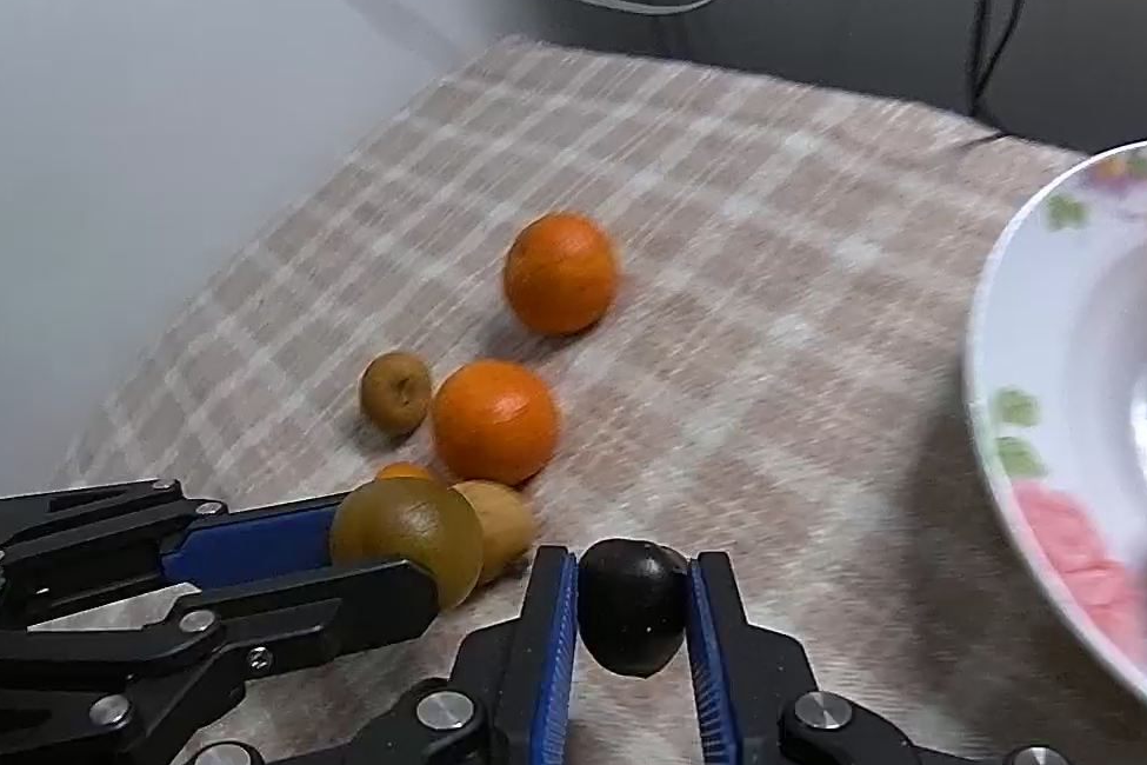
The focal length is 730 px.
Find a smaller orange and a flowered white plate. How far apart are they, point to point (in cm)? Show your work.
Smaller orange: pixel (560, 264), depth ≈ 22.1 cm
Flowered white plate: pixel (1097, 376), depth ≈ 15.2 cm
Difference across the image ≈ 14.1 cm
Depth difference = 22.1 - 15.2 = 6.9 cm
Total distance = √(difference across the image² + depth difference²) = √(14.1² + 6.9²) = 15.7 cm
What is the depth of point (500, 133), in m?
0.342
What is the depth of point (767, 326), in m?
0.213
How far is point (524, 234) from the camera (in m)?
0.231
